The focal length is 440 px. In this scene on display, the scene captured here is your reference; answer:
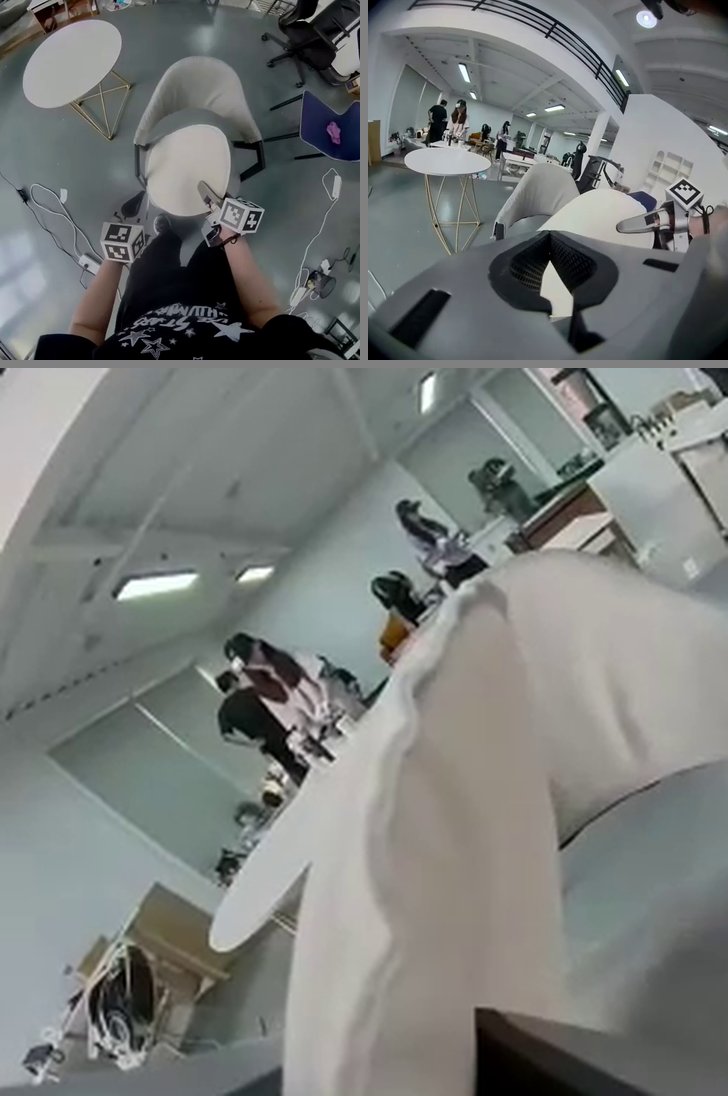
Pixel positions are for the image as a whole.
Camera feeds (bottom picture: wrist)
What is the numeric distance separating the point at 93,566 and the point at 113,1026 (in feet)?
9.904

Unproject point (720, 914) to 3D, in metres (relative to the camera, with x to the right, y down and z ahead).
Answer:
(0.313, 0.158, 0.294)

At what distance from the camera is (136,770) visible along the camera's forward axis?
173.55 inches

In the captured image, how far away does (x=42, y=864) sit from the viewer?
2992 mm

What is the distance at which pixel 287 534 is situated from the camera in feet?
19.083

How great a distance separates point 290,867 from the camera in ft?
2.307

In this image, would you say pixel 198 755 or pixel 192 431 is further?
pixel 198 755

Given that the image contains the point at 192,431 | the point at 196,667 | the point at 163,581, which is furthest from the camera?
the point at 196,667

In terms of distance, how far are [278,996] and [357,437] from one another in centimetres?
578.9

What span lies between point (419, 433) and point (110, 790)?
5640 millimetres

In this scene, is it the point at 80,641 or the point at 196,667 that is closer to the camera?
the point at 80,641

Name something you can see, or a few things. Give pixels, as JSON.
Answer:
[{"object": "cushion", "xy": [432, 843]}]

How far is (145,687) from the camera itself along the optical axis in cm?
523.3

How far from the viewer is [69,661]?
388.7cm

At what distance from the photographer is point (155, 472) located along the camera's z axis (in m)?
2.861

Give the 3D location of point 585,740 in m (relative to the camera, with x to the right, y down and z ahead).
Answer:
(0.214, 0.005, 0.400)

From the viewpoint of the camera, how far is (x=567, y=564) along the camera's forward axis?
353mm

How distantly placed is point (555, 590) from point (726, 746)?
0.208 m
